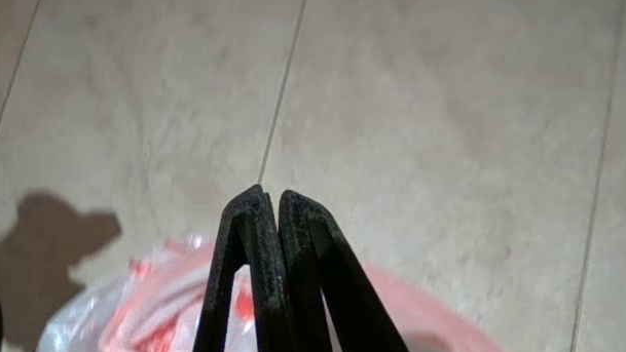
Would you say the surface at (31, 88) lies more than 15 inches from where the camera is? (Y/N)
Y
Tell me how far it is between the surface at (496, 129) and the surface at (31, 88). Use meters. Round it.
approx. 0.46 meters
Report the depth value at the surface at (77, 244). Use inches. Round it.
approx. 25 inches
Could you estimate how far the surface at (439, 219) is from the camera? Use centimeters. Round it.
approx. 63 centimeters
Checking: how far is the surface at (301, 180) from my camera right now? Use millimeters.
approx. 646 millimeters
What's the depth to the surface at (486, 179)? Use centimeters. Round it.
approx. 64 centimeters
